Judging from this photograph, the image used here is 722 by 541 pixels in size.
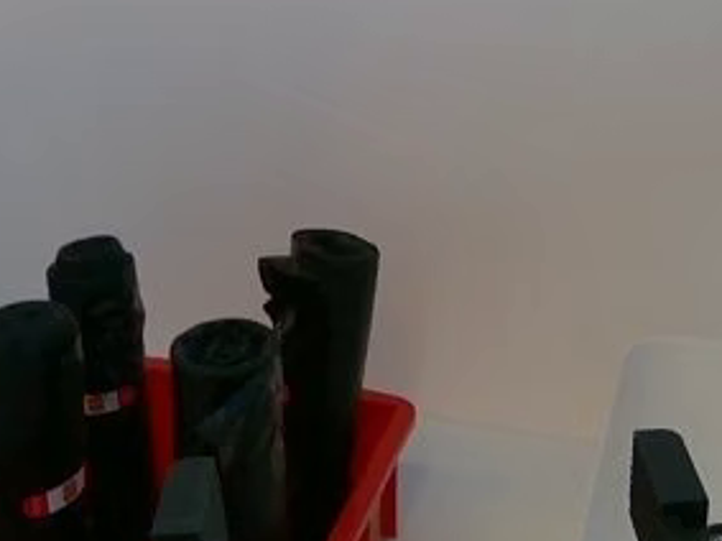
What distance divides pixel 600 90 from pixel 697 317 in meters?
0.14

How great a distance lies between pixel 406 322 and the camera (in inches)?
24.57

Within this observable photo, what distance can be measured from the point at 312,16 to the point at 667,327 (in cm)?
26.7

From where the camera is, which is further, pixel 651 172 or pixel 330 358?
pixel 651 172

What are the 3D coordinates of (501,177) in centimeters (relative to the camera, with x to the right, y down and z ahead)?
(7.9, -5.3, 56.2)

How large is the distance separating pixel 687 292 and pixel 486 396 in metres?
0.14

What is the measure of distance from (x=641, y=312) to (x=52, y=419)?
32.4 centimetres

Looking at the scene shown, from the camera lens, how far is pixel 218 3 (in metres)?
0.58

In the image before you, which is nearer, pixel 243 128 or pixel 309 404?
pixel 309 404

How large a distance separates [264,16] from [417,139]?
0.371ft

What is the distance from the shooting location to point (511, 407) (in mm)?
624

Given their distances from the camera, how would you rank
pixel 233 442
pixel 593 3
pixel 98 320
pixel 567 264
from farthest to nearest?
pixel 567 264
pixel 593 3
pixel 98 320
pixel 233 442

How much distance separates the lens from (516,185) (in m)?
0.56

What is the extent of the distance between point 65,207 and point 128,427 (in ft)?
0.76

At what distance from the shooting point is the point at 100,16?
606mm

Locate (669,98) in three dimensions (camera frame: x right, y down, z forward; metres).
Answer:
(0.161, -0.090, 0.511)

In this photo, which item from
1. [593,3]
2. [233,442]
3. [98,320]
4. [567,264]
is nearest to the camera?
[233,442]

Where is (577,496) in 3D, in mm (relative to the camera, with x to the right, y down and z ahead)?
(120, 124, 567)

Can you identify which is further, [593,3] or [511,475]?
[511,475]

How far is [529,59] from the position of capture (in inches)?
20.80

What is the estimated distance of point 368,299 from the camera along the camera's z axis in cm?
46.7

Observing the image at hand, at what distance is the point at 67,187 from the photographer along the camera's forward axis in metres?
0.67

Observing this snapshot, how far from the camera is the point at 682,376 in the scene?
0.49 m
